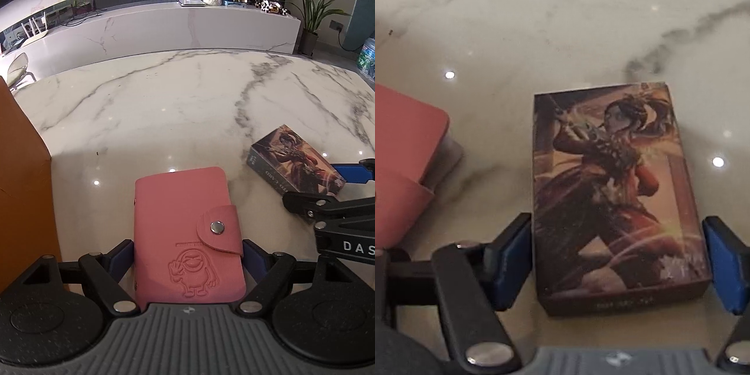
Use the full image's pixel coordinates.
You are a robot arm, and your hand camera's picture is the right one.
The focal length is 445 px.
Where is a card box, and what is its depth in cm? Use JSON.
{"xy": [620, 196], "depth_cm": 13.3}
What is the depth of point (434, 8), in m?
0.265
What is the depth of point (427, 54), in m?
0.237
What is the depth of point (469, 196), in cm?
17.9
